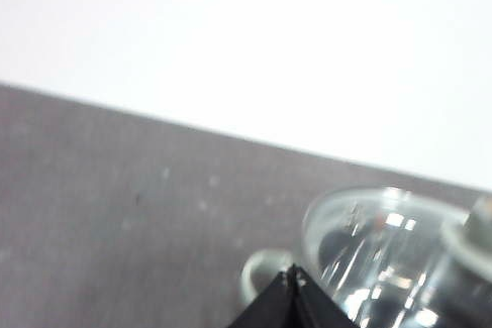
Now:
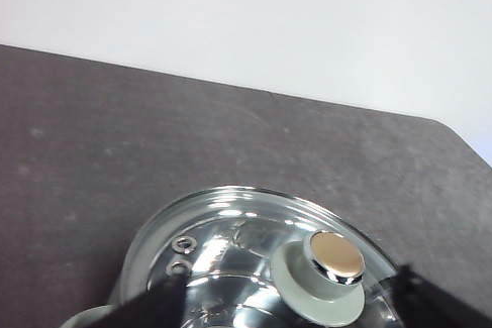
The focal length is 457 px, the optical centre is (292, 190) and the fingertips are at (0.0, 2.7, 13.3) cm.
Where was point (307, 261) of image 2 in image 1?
[483, 225]
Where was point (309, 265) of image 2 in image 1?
[486, 228]
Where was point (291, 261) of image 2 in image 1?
[464, 232]
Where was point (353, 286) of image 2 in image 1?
out of view
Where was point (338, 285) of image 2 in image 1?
out of view
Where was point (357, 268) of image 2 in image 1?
out of view
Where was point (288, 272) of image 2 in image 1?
[463, 239]
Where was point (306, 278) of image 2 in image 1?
[483, 239]
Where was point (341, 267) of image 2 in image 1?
out of view
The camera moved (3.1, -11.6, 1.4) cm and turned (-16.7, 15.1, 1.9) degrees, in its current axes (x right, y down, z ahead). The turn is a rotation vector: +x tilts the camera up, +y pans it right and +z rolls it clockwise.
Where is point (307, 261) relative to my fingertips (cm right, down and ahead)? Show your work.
Match in image 1: (483, 225)
Lens distortion: small
With the camera's turn undone = (483, 225) rotated by (16.7, -15.1, -1.9) degrees = (353, 88)
Parallax in y = 88 - 261 = -173 px
Pixels from centre = 88 - 190 = -102 px
Depth = (focal length * move down - pixels from centre * move ahead) / parallax = (457 * (-11.6) - (-102) * 1.4) / (-173) = (-5301.2 - (-142.8)) / (-173) = -5158.4 / (-173) = 29.8 cm
Right of the camera = (x - centre x) * depth / focal length = (307 - 292) * 29.8 / 457 = 1.0 cm
Down from the camera = (y - centre y) * depth / focal length = (261 - 190) * 29.8 / 457 = 4.6 cm
From the fingertips = (right, down, depth) - fingertips = (1.0, 4.6, 29.8) - (0.0, 2.7, 13.3) = (1.0, 1.9, 16.5) cm
Would closing now pinch that exact spot? no
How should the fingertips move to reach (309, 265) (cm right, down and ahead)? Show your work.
Match in image 1: (486, 228)
Lens distortion: small
With the camera's turn undone = (486, 228) rotated by (16.7, -15.1, -1.9) degrees = (356, 90)
Parallax in y = 90 - 265 = -175 px
Pixels from centre = 90 - 190 = -100 px
Depth = (focal length * move down - pixels from centre * move ahead) / parallax = (457 * (-11.6) - (-100) * 1.4) / (-175) = (-5301.2 - (-140)) / (-175) = -5161.2 / (-175) = 29.5 cm
Right of the camera = (x - centre x) * depth / focal length = (309 - 292) * 29.5 / 457 = 1.1 cm
Down from the camera = (y - centre y) * depth / focal length = (265 - 190) * 29.5 / 457 = 4.8 cm
From the fingertips = (right, down, depth) - fingertips = (1.1, 4.8, 29.5) - (0.0, 2.7, 13.3) = (1.1, 2.1, 16.2) cm
Would closing now pinch that exact spot? no
